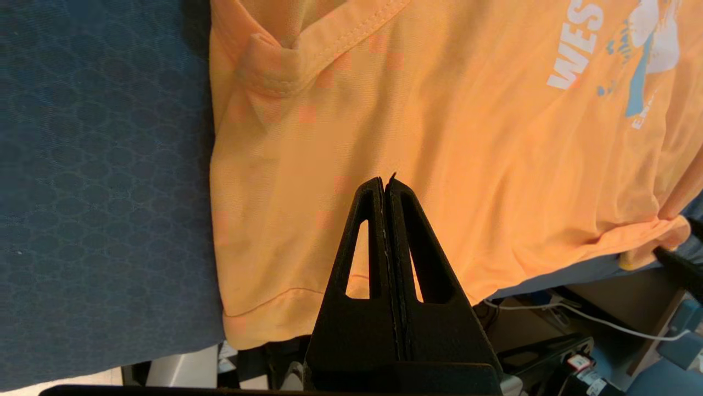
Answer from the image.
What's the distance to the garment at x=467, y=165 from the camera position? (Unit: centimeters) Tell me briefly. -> In this image, the depth of the garment at x=467, y=165 is roughly 18.2 cm.
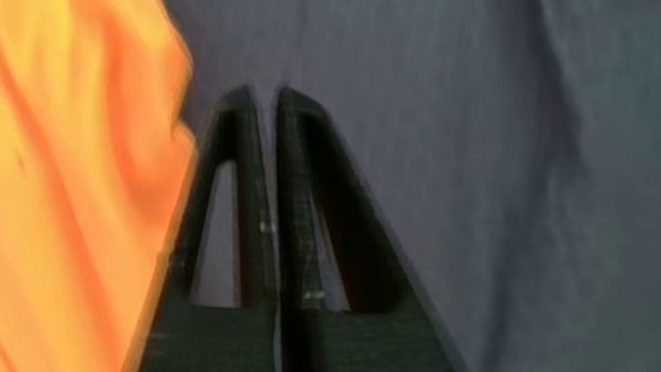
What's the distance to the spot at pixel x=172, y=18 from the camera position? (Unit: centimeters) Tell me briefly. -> In this image, the depth of the spot at pixel x=172, y=18 is roughly 21.7 cm.
